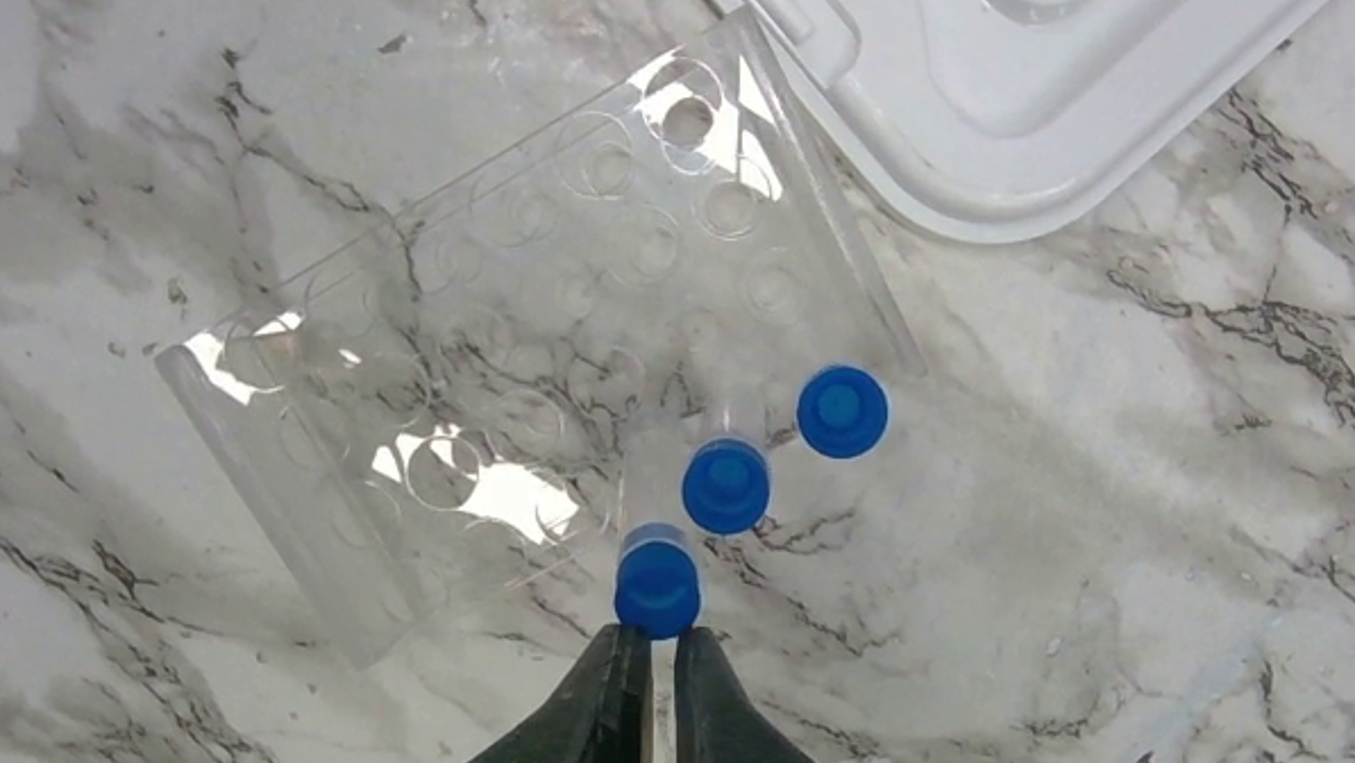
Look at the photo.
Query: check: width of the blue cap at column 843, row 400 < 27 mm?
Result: Yes.
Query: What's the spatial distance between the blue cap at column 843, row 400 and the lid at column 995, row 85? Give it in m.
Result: ~0.098 m.
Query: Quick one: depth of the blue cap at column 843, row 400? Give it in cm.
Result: ~14.0 cm.
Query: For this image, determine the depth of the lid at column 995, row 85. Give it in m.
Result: ~0.196 m.
